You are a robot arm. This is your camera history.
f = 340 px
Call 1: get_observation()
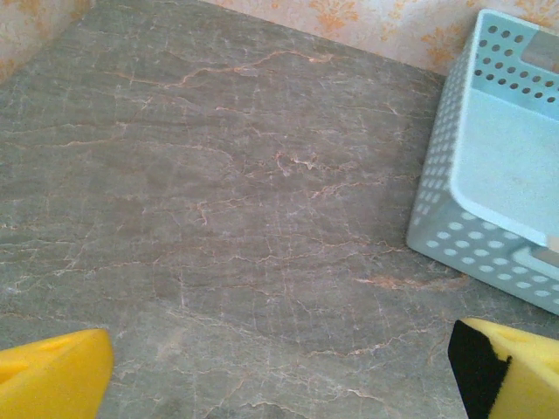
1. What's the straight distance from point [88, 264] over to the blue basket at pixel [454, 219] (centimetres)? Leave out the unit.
25.5
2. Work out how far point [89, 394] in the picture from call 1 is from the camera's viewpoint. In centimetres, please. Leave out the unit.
8.5
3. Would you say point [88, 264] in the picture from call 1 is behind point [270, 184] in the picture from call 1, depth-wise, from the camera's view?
No
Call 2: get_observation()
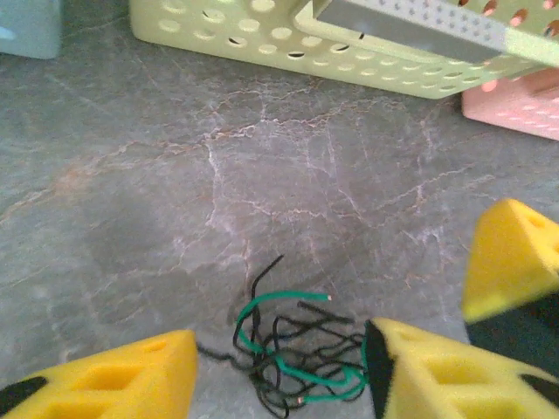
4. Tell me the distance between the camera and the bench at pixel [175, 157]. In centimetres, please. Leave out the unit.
16.2
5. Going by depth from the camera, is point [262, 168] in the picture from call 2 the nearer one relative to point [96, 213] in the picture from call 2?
No
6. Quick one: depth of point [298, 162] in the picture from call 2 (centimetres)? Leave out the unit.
18.8
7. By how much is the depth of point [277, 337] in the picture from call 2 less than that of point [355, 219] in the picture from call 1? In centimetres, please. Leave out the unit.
11.8
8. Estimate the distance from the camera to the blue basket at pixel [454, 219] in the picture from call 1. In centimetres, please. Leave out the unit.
23.1
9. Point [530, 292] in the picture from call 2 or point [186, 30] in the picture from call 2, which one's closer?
point [530, 292] in the picture from call 2
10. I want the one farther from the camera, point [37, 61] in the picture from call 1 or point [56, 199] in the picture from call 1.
point [37, 61] in the picture from call 1
